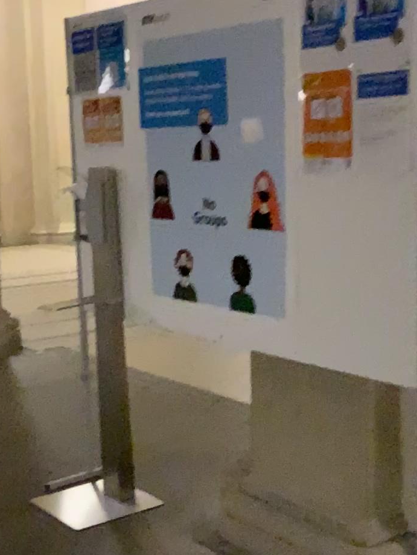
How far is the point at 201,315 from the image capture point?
3.36 m

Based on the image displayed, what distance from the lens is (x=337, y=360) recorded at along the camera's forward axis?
2.87 m

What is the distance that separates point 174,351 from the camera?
4.84 m

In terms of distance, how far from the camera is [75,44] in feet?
12.4

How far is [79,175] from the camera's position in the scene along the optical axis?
150 inches

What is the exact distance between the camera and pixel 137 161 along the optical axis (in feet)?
11.7

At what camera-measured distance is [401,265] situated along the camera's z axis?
267 cm

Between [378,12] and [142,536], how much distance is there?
2026mm

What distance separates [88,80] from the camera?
3741 millimetres

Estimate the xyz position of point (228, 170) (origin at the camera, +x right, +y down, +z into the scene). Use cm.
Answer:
(7, -35, 318)

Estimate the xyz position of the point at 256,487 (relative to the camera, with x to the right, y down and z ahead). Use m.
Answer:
(0.16, 0.71, 3.27)

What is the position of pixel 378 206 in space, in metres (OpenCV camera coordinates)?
(0.47, -0.20, 2.69)

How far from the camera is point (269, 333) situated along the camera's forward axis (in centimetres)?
310
